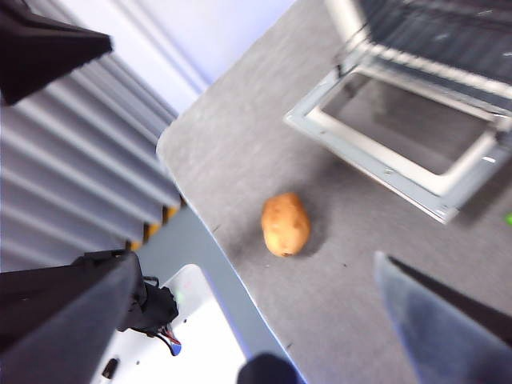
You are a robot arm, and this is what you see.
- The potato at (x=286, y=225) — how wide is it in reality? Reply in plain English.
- Close to 63 mm.
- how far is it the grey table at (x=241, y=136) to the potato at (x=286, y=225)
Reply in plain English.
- Approximately 272 mm.
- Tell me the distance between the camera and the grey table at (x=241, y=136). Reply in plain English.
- It's about 675 mm away.
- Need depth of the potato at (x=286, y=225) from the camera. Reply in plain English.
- 456 mm, roughly.
